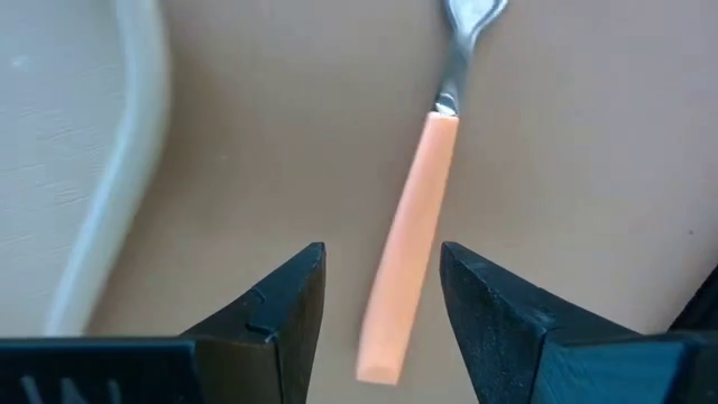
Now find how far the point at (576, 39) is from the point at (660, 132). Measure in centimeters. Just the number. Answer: 5.1
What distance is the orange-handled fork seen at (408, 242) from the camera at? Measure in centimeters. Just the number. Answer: 14.0
